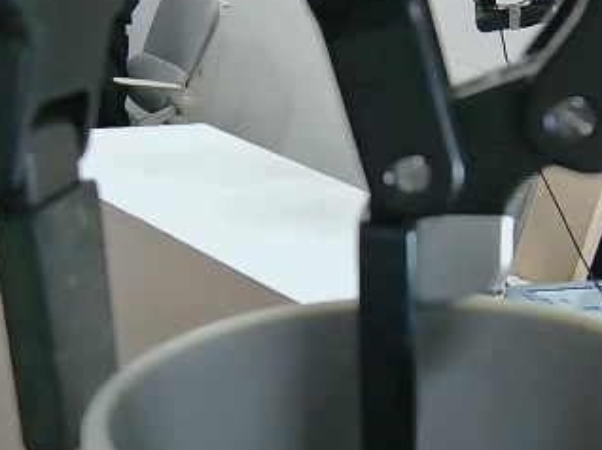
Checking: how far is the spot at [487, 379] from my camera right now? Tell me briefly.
The range from the camera to the spot at [487, 379] is 0.153 m.
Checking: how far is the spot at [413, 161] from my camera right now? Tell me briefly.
The range from the camera to the spot at [413, 161] is 0.115 m.
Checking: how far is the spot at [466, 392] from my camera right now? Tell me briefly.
The range from the camera to the spot at [466, 392] is 0.154 m.
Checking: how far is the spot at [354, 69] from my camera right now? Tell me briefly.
The range from the camera to the spot at [354, 69] is 0.112 m.
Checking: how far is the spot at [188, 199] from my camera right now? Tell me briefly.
The range from the camera to the spot at [188, 199] is 1.335 m.
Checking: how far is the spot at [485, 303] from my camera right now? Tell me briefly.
The range from the camera to the spot at [485, 303] is 0.151 m.
